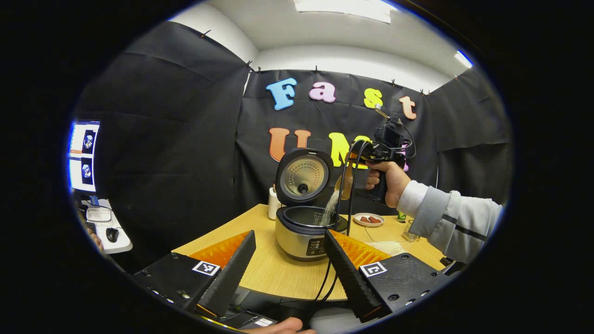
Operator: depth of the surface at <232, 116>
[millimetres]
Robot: 1080 millimetres from the camera.
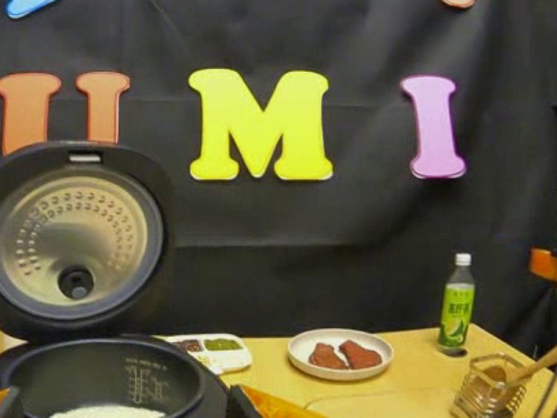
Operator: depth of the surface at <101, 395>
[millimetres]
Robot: 476 millimetres from the camera.
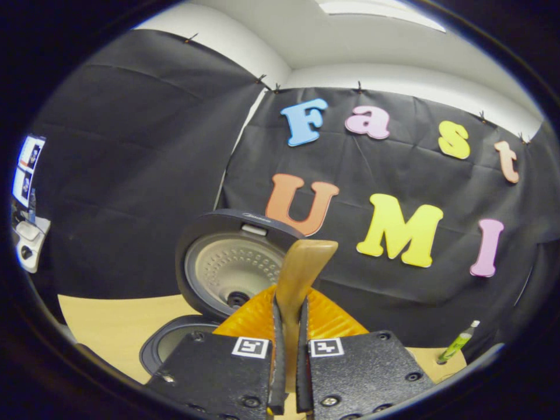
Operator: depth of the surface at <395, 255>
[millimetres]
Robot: 656 millimetres from the camera.
